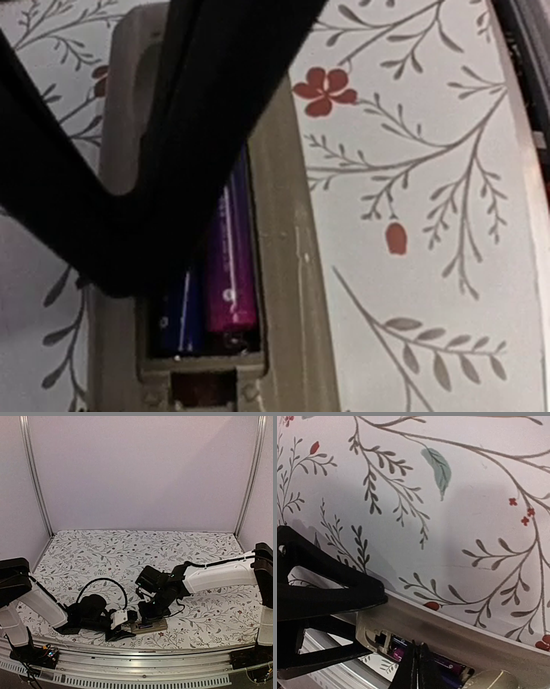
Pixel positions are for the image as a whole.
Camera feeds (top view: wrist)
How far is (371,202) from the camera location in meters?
0.129

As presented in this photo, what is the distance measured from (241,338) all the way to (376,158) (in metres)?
0.065

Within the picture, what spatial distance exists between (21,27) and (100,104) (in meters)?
0.056

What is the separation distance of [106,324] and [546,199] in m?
0.120

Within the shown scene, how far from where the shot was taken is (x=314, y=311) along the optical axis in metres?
0.094

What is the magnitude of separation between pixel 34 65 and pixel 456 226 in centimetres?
13.9

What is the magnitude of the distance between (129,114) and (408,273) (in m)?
0.076

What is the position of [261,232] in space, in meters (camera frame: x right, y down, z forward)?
(-0.003, 0.005, 0.101)

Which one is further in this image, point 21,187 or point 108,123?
point 108,123

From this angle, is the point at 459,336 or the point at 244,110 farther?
the point at 459,336

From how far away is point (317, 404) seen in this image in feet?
0.286

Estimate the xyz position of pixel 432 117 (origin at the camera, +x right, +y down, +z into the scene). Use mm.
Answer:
(45, -25, 142)

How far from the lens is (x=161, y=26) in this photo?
0.131 m

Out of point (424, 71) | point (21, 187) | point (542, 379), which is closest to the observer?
point (21, 187)

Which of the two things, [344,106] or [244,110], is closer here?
[244,110]

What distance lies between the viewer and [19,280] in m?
0.118

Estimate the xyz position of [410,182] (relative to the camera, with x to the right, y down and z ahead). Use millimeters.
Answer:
(35, -6, 132)

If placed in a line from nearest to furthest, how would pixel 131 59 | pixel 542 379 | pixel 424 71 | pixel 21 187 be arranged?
1. pixel 21 187
2. pixel 542 379
3. pixel 131 59
4. pixel 424 71

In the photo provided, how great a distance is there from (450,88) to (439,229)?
0.047 meters

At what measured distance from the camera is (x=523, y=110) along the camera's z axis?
147mm

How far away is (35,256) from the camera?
0.122 metres

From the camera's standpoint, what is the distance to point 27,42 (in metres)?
0.160

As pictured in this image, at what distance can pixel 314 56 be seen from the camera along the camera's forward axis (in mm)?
153
